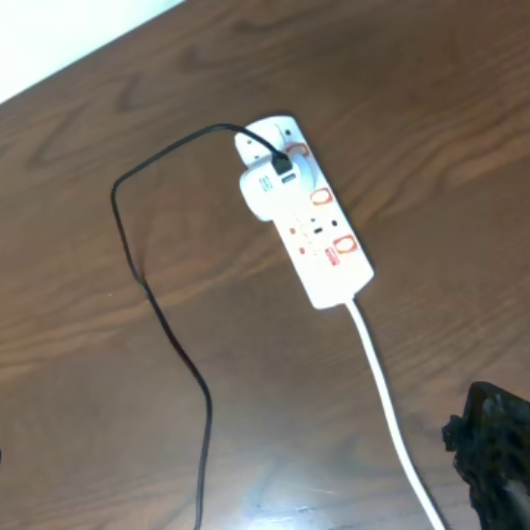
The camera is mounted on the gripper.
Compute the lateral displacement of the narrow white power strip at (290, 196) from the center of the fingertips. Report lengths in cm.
8.1cm to the right, more or less.
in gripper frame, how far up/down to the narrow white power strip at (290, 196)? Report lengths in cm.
It's 6.1cm down.
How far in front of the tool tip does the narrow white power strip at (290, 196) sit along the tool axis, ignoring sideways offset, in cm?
Still 37.1cm.
